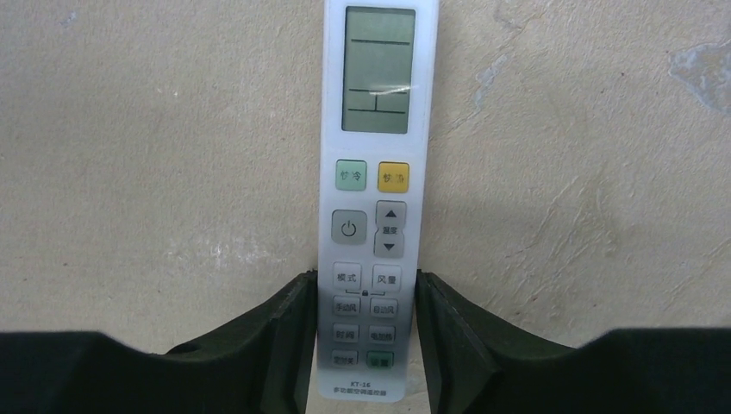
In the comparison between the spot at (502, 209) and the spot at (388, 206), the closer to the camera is the spot at (388, 206).
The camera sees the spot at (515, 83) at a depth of 136 mm.
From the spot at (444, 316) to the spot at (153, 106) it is 128 mm.
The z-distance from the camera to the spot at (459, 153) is 142 mm.
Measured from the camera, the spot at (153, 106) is 140 mm away.
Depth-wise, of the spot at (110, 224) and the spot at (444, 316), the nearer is the spot at (444, 316).
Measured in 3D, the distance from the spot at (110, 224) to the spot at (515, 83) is 168 mm.
